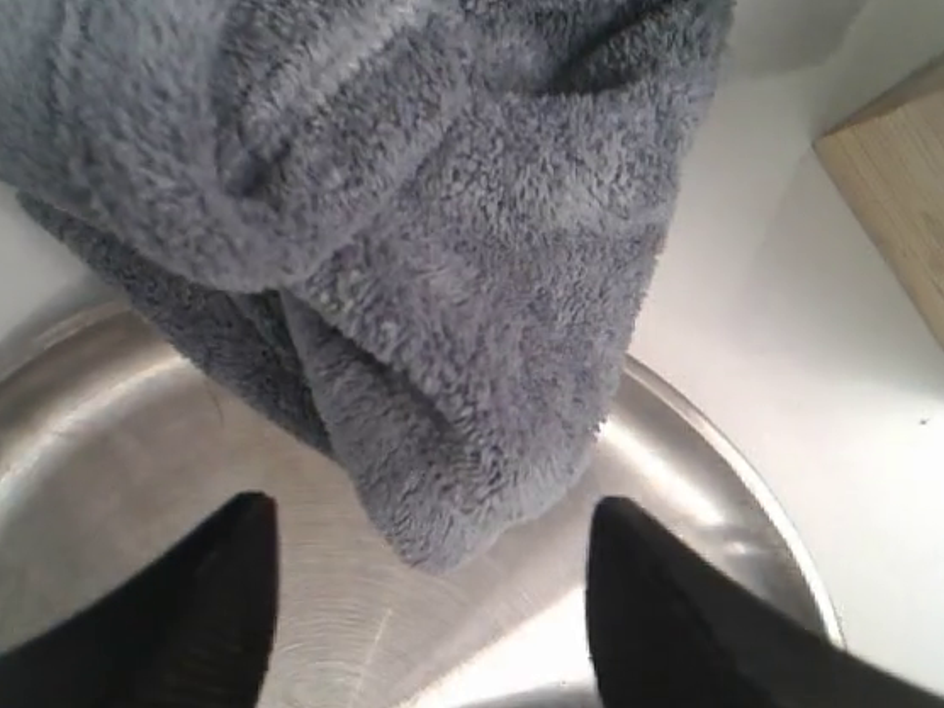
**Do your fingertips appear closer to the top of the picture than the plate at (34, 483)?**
No.

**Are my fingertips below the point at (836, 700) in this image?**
No.

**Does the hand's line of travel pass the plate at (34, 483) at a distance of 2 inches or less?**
No.

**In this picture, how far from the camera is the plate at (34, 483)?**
I'd say 8.6 inches.

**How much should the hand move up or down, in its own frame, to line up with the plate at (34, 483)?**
Go 1.2 inches down.

